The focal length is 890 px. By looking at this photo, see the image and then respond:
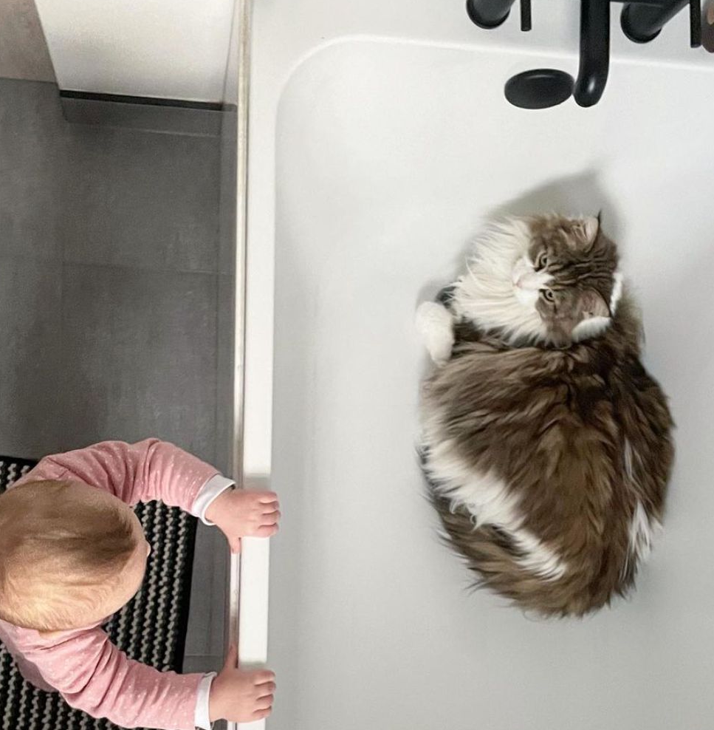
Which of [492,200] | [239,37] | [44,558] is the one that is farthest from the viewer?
[492,200]

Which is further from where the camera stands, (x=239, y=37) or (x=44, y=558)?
(x=239, y=37)

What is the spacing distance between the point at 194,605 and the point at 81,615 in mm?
504

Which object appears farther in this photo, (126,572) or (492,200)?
(492,200)

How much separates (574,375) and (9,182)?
1.01 m

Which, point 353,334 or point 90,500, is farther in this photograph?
point 353,334

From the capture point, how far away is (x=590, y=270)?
1324 millimetres

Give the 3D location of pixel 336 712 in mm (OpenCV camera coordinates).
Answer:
(-30, 510, 1298)

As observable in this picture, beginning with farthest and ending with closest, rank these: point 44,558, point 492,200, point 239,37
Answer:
point 492,200 > point 239,37 > point 44,558

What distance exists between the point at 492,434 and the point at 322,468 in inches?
10.7

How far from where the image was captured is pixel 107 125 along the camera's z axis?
62.8 inches

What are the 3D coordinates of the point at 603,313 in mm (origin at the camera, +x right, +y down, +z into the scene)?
(364, -76, 1319)

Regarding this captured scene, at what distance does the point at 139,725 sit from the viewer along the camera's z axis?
1074 millimetres

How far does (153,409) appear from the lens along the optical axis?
1501 mm

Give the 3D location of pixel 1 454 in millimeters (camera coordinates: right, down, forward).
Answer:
(-583, 147, 1446)

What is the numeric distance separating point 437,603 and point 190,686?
0.46 m

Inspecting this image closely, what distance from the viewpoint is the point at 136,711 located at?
106 centimetres

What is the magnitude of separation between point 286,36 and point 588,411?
26.0 inches

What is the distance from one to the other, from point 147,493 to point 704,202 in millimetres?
964

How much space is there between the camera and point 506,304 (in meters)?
1.36

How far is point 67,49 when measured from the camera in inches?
56.0

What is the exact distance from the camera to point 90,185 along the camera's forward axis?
1.57 metres

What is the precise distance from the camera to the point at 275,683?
3.88 feet
